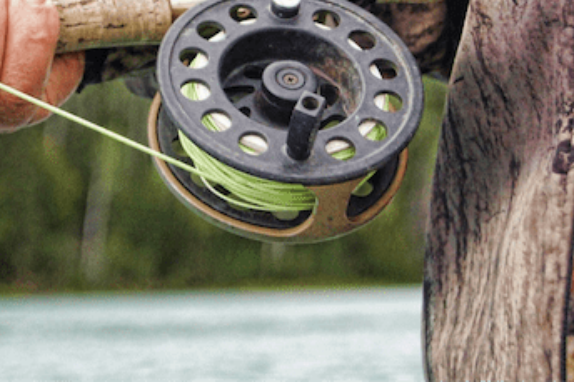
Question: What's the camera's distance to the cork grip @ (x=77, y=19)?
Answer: Approximately 0.53 meters

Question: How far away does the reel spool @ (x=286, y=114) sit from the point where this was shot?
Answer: Approximately 0.48 meters

